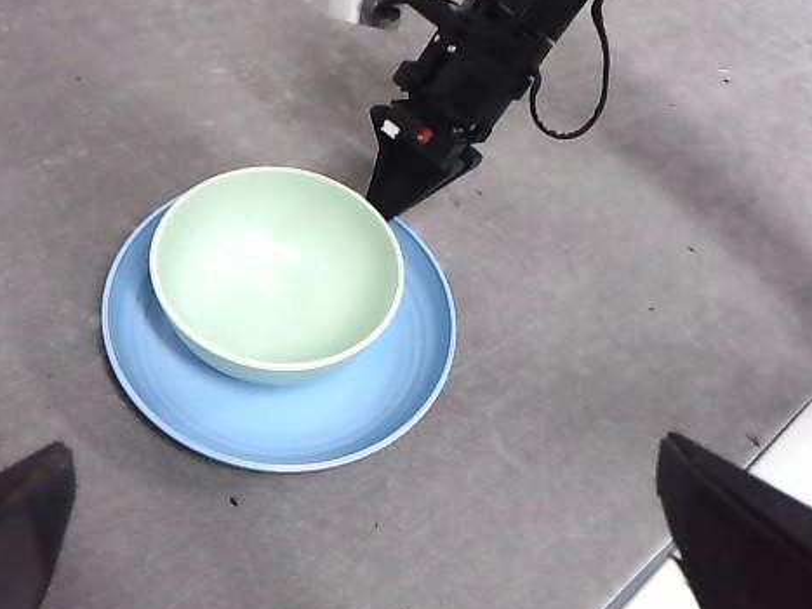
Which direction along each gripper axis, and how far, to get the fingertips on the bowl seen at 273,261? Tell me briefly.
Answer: Move 6.1 cm left, 9.6 cm down and 35.7 cm forward.
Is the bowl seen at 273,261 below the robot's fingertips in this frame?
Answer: No.
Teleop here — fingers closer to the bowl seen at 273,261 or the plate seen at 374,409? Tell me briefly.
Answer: The plate is the closer one.
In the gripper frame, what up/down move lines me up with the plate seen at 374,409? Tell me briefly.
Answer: It's 15.7 cm down.
